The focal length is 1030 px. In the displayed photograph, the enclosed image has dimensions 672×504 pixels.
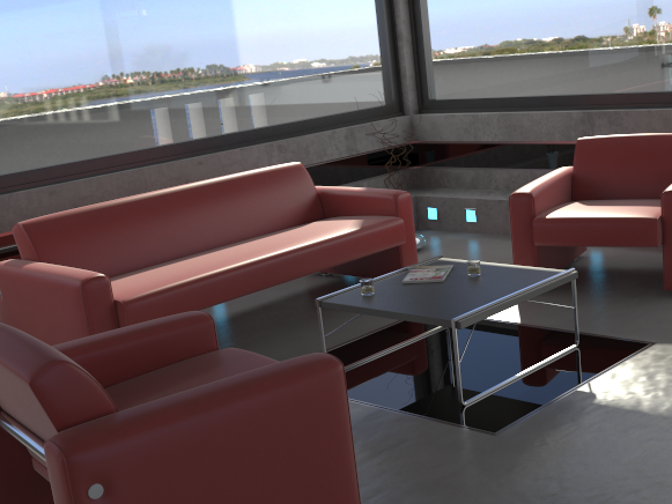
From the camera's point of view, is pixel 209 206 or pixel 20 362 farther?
pixel 209 206

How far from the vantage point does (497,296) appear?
5064 mm

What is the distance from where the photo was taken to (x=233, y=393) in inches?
133

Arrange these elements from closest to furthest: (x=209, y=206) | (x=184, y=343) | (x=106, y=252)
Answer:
(x=184, y=343)
(x=106, y=252)
(x=209, y=206)

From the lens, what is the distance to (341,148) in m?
8.88

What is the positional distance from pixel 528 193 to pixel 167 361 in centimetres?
304

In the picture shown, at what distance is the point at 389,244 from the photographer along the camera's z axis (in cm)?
689

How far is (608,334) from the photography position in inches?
220

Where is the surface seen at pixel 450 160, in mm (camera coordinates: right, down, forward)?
(1033, -827, 9226)

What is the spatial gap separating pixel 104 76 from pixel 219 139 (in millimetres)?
1043

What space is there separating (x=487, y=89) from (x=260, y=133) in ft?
6.82

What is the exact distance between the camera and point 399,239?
22.8ft

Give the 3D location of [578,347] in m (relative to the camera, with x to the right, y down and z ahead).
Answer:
(1.31, 0.52, 5.46)

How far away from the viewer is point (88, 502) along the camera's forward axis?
3.13 m

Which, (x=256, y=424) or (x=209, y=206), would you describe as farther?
(x=209, y=206)

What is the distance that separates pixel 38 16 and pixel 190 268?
7.35 feet

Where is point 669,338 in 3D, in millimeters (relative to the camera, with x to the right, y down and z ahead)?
(1799, 464, 5421)

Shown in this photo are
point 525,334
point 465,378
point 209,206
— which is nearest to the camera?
point 465,378

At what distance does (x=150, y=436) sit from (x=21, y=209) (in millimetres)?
4065

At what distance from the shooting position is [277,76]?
8.52 meters

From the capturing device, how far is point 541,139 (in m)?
8.46

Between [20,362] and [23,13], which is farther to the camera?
[23,13]

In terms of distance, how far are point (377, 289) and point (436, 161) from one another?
4.06 metres
